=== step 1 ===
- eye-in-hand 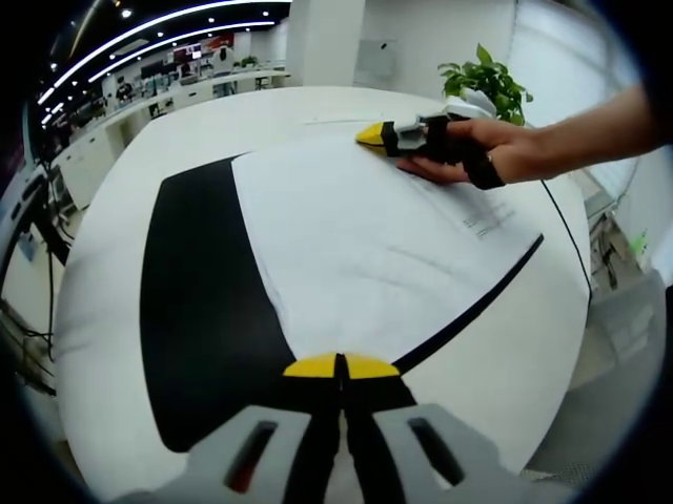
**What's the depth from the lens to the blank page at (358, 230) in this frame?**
Depth: 18.9cm.

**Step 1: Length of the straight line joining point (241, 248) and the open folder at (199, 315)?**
Straight line: 6.6cm.

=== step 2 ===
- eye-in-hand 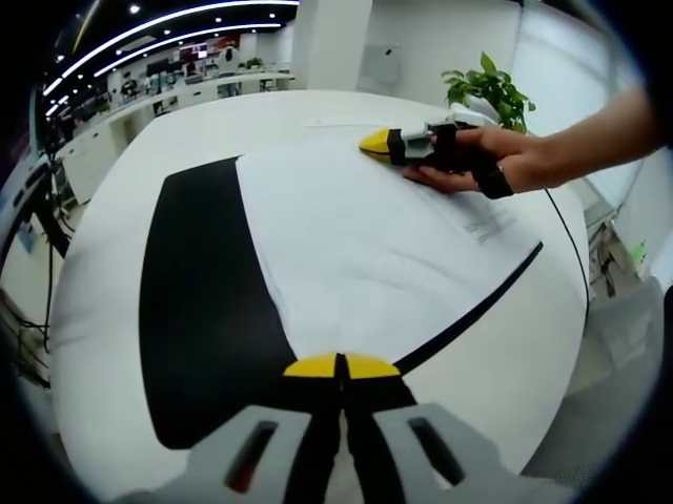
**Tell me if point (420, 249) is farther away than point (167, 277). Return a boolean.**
true

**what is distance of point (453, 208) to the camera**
The depth is 23.6cm.

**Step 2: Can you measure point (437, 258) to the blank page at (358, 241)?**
Best guess: 7.2cm.

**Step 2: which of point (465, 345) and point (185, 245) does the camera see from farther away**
Farther: point (185, 245)

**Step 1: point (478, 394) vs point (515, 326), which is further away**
Point (515, 326), by depth.

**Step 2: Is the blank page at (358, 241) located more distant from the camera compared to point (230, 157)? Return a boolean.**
false

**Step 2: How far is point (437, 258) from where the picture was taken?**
I'd say 18.0cm.

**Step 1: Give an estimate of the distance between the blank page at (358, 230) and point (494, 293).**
Roughly 14.1cm in a straight line.

